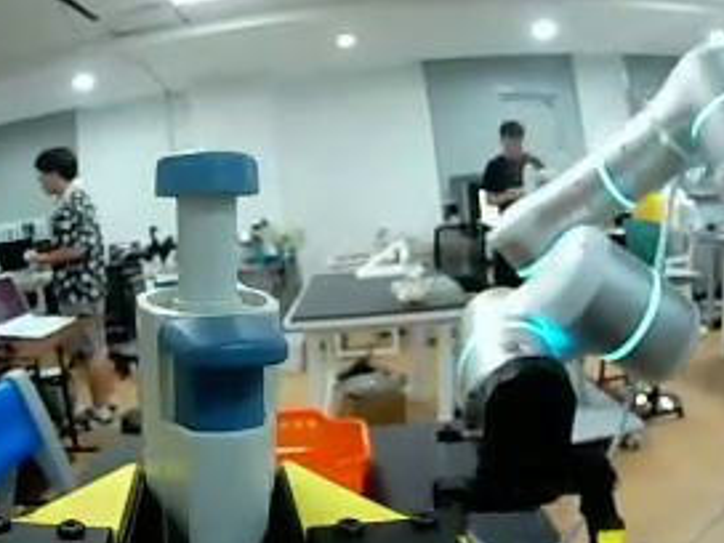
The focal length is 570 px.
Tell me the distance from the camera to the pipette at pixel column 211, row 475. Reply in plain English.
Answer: Depth: 0.08 m.
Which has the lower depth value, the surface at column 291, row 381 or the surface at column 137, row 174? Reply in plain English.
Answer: The surface at column 291, row 381 is nearer.
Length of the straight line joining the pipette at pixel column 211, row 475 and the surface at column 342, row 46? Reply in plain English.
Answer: Straight line: 5.04 m.
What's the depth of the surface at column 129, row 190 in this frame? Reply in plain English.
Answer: Depth: 5.26 m.
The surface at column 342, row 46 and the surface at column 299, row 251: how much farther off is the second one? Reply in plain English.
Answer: 0.71 m more distance.
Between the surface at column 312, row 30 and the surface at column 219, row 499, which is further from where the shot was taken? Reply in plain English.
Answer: The surface at column 312, row 30 sits farther back.
